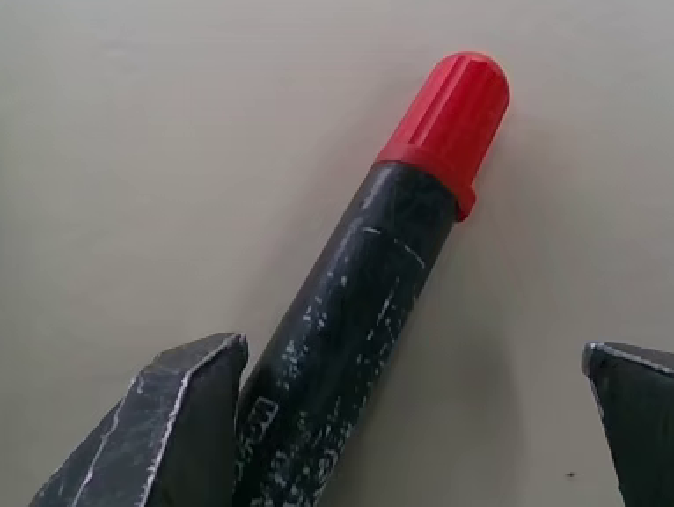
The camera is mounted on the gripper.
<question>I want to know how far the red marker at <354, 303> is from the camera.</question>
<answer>That's 10.7 cm.</answer>
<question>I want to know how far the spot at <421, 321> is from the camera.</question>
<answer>That's 12.1 cm.</answer>
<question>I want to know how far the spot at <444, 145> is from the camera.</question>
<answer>That's 12.0 cm.</answer>
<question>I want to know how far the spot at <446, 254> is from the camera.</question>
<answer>That's 12.7 cm.</answer>
